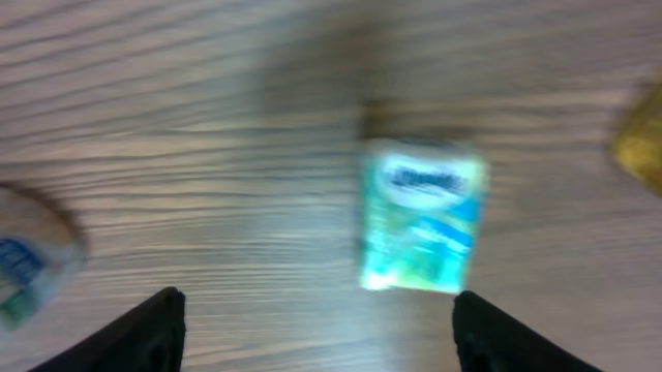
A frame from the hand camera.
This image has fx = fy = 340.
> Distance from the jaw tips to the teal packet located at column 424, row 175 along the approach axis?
~5.4 cm
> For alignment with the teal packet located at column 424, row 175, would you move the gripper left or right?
Right
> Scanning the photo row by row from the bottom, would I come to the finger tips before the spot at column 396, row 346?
No
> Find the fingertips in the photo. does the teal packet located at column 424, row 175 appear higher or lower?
Higher
